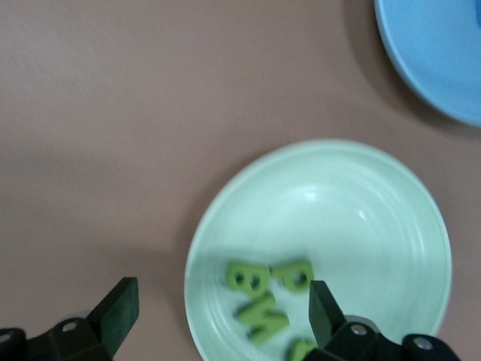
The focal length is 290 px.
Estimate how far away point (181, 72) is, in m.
0.20
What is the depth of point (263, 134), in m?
0.21
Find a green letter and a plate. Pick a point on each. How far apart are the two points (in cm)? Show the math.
Green letter: pixel (266, 323), depth ≈ 21.7 cm
Plate: pixel (333, 204), depth ≈ 22.2 cm
Gap in the image plane ≈ 10.2 cm
Depth gap = 22.2 − 21.7 = 0.5 cm
Total distance = √(gap in the image plane² + depth gap²) = √(10.2² + 0.5²) = 10.2 cm
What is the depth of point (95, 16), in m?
0.19
